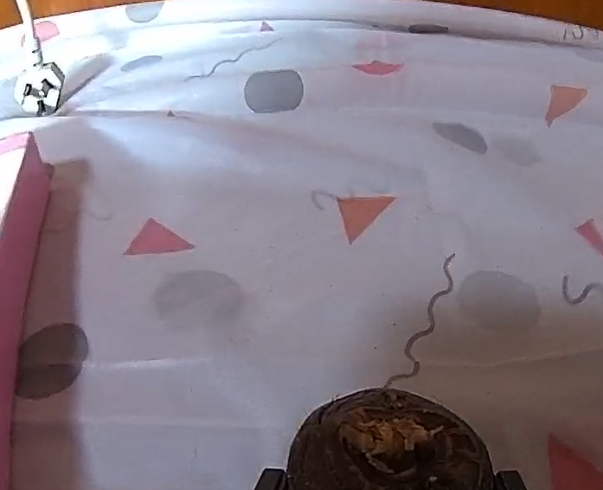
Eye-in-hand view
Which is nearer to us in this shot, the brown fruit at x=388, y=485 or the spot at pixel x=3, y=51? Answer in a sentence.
Of the brown fruit at x=388, y=485 and the spot at pixel x=3, y=51, the lower depth value goes to the brown fruit at x=388, y=485.
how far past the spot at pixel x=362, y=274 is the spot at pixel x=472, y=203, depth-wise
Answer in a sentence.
Compared with the spot at pixel x=362, y=274, the spot at pixel x=472, y=203 is farther from the lens by 3.5cm.
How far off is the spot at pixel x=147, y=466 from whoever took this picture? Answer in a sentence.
In this image, the depth of the spot at pixel x=147, y=466 is roughly 12.6cm.
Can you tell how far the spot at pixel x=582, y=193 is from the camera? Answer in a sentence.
The distance from the camera to the spot at pixel x=582, y=193 is 23.1cm.
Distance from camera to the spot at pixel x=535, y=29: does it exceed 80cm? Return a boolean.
false
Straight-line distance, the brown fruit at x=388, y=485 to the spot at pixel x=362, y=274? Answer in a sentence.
The Euclidean distance from the brown fruit at x=388, y=485 to the spot at pixel x=362, y=274 measures 9.9cm.
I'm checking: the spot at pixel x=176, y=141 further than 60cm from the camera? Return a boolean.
false
